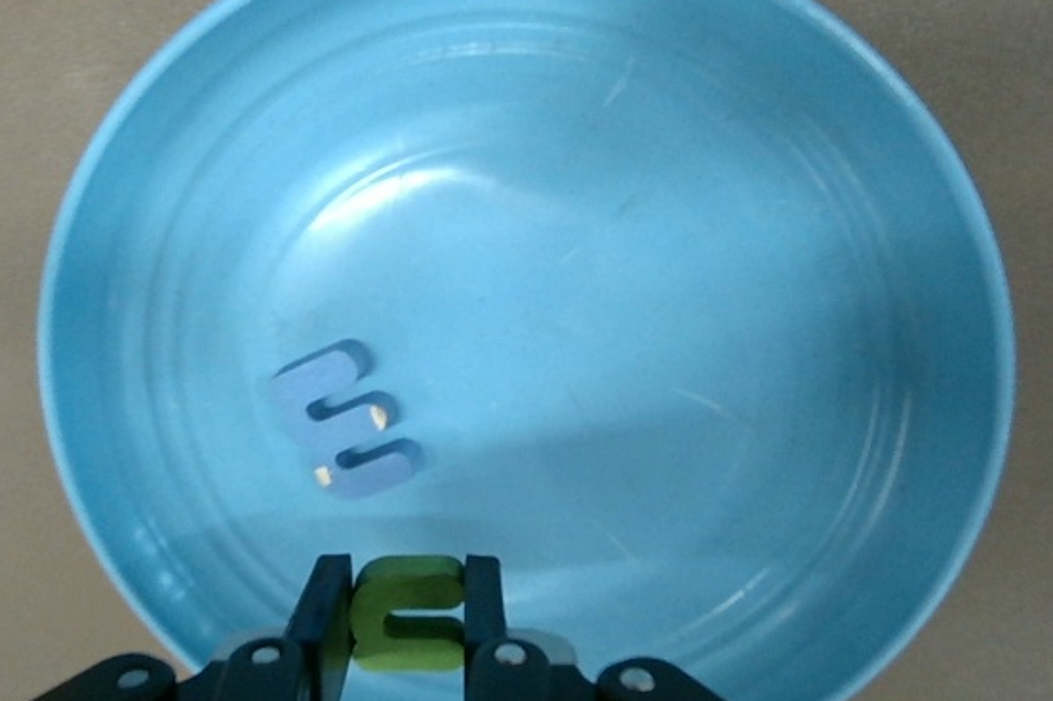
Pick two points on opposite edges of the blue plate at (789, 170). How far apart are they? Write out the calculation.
Physical size ≈ 18.7 cm
Opposite edges: (49, 251), (1014, 362)
Size in the image = sqrt((1014 - 49)^2 + (362 - 251)^2) = 971 px
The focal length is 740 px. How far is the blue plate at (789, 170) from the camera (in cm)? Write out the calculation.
Distance from the camera = focal length * physical size / size in the image = 740 * 18.7 / 971 = 14.3 cm
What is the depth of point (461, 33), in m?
0.144
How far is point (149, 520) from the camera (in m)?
0.183
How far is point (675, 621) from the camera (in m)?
0.184
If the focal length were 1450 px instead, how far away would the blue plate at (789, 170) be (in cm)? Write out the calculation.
Distance from the camera = focal length * physical size / size in the image = 1450 * 18.7 / 971 = 27.9 cm
